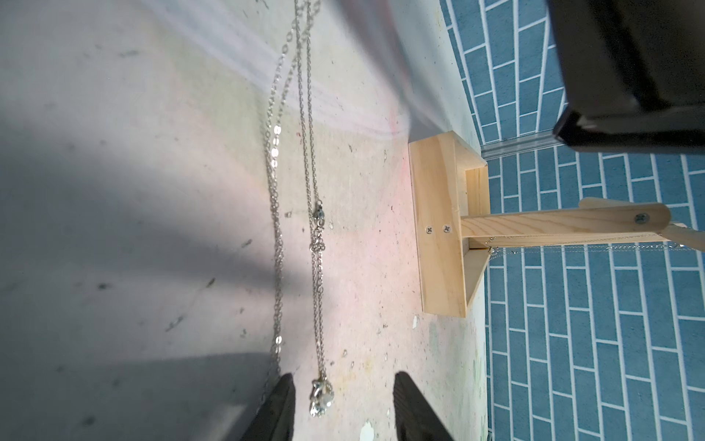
1. In the approach direction, what's the distance between the fingertips and the pendant?
0.4 inches
2. After going 2 inches forward, am I still short of the pale wooden jewelry display stand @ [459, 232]?
A. Yes B. No
A
3. left/right + up/down from the gripper's centerline to the pendant
A. 0.4 inches to the left / 1.0 inches down B. 0.4 inches to the left / 1.0 inches up
A
